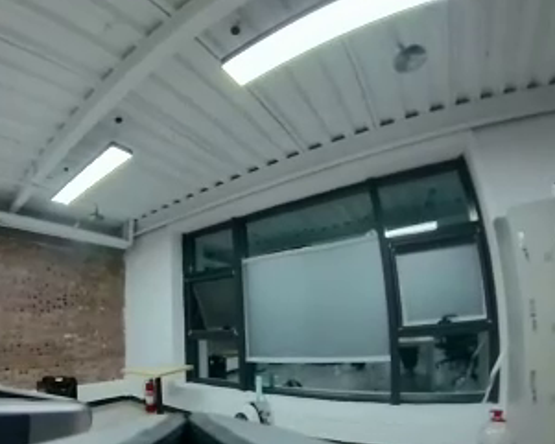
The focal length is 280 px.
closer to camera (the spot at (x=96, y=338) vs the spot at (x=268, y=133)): The spot at (x=268, y=133).
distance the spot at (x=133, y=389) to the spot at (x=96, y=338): 99 cm.
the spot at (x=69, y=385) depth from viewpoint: 221 cm.
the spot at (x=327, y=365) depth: 271 cm.
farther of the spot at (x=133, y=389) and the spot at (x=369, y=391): The spot at (x=133, y=389).
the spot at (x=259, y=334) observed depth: 305 cm.
